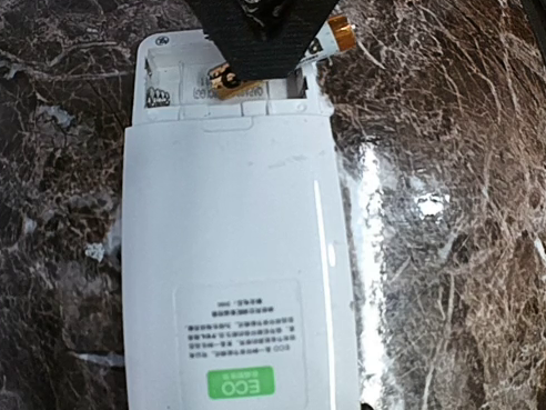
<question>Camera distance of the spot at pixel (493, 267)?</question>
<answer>4.4 in</answer>
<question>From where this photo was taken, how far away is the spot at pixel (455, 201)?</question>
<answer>4.5 in</answer>
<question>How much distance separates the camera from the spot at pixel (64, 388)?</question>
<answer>3.5 in</answer>
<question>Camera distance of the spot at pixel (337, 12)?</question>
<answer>5.1 in</answer>
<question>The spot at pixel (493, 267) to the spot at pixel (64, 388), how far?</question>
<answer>5.5 in</answer>
